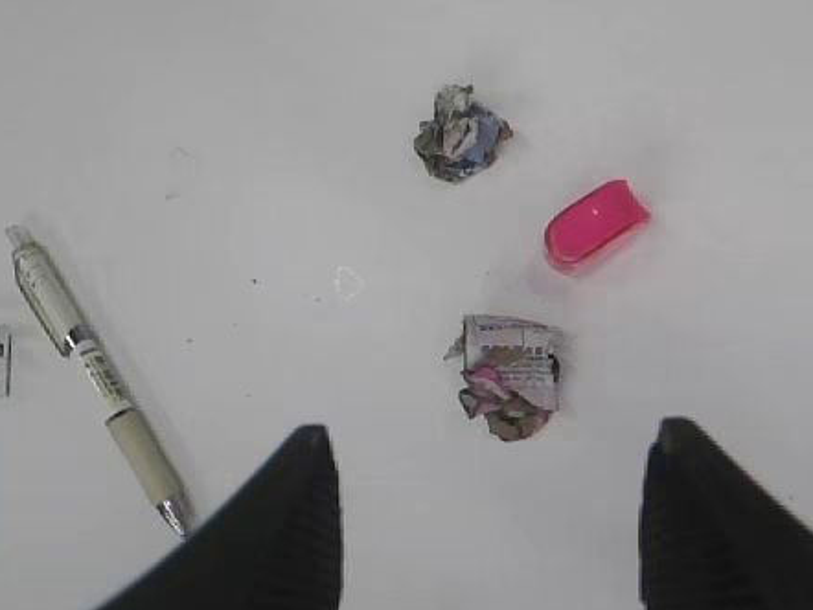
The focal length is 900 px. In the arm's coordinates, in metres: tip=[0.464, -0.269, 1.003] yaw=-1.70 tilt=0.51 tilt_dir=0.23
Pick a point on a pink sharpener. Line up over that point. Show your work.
Pink sharpener: pixel (595, 221)
Spot straight below the gripper: (586, 352)
Offset right in the image: about 0.006 m
Offset up in the image: about 0.047 m
Image right, in the arm's axes = (cos(yaw), sin(yaw)) = (cos(-1.70), sin(-1.70)) = (-0.129, -0.992)
Image up, in the arm's axes = (-sin(yaw), cos(yaw)) = (0.992, -0.129)
Move = offset right * image right + offset up * image up = 0.006 * (-0.129, -0.992) + 0.047 * (0.992, -0.129) = (0.046, -0.012) m
Goal = tip + move = (0.464, -0.269) + (0.046, -0.012) = (0.510, -0.281) m
Length of the move = sqrt(0.046^2 + (-0.012)^2) = 0.048 m
Lined up already (within 0.02 m)? 0.048 >= 0.02, so no
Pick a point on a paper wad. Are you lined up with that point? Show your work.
Paper wad: pixel (508, 373)
Spot straight below the gripper: (586, 352)
Offset right in the image: about -0.026 m
Offset up in the image: about -0.005 m
Image right, in the arm's axes = (cos(yaw), sin(yaw)) = (cos(-1.70), sin(-1.70)) = (-0.129, -0.992)
Image up, in the arm's axes = (-sin(yaw), cos(yaw)) = (0.992, -0.129)
Move = offset right * image right + offset up * image up = -0.026 * (-0.129, -0.992) + (-0.005) * (0.992, -0.129) = (-0.002, 0.026) m
Goal = tip + move = (0.464, -0.269) + (-0.002, 0.026) = (0.462, -0.243) m
Length of the move = sqrt((-0.002)^2 + 0.026^2) = 0.026 m
Lined up (within 0.02 m)? 0.026 >= 0.02, so no
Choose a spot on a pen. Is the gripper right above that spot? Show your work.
Pen: pixel (94, 377)
Spot straight below the gripper: (586, 352)
Offset right in the image: about -0.194 m
Offset up in the image: about -0.009 m
Image right, in the arm's axes = (cos(yaw), sin(yaw)) = (cos(-1.70), sin(-1.70)) = (-0.129, -0.992)
Image up, in the arm's axes = (-sin(yaw), cos(yaw)) = (0.992, -0.129)
Move = offset right * image right + offset up * image up = -0.194 * (-0.129, -0.992) + (-0.009) * (0.992, -0.129) = (0.016, 0.194) m
Goal = tip + move = (0.464, -0.269) + (0.016, 0.194) = (0.480, -0.075) m
Length of the move = sqrt(0.016^2 + 0.194^2) = 0.195 m
Lined up (within 0.02 m)? 0.195 >= 0.02, so no
